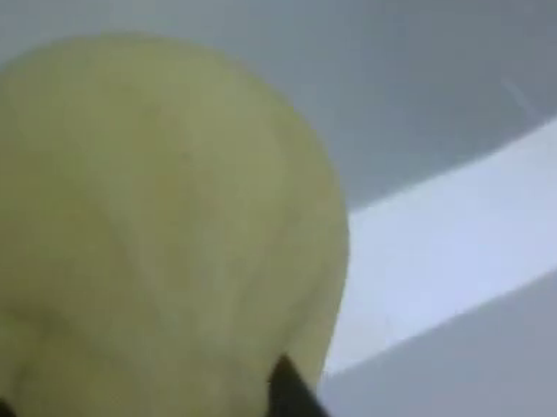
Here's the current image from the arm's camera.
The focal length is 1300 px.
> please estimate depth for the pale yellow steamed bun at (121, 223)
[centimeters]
10.5 cm
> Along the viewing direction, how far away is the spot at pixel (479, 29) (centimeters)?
15.9 cm
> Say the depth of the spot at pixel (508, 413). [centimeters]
18.3 cm
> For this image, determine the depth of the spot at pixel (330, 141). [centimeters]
15.6 cm
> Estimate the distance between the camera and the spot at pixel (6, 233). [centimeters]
10.9 cm
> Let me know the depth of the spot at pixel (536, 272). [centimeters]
17.6 cm
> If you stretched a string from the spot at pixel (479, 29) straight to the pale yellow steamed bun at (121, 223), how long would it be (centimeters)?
6.9 cm
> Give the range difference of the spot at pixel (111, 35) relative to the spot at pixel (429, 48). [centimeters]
-2.9 cm
